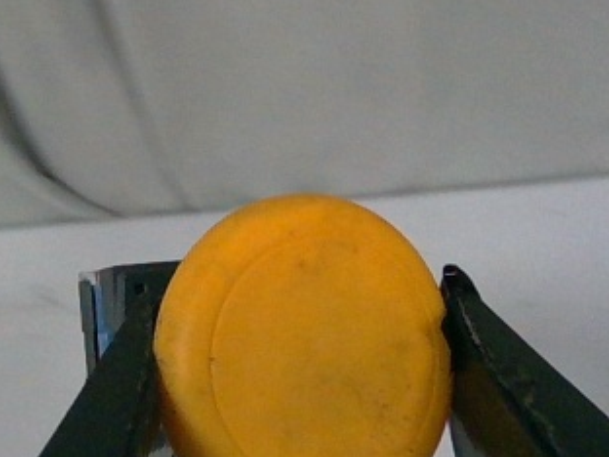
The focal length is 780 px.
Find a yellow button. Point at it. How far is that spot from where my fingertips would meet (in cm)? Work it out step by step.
Where the fingertips would meet: at (269, 305), depth ≈ 10.0 cm
Yellow button: at (299, 344), depth ≈ 8.6 cm
Ahead = object depth − fingertip depth = 8.6 − 10.0 = -1.4 cm
Right of the fingertips ≈ 0.2 cm
Down from the fingertips ≈ 0.1 cm
Distance = √(ahead² + right² + down²) = √((-1.4)² + 0.2² + 0.1²) = 1.4 cm
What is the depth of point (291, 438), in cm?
8.4
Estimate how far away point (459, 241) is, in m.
0.42
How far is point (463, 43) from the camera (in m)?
0.33
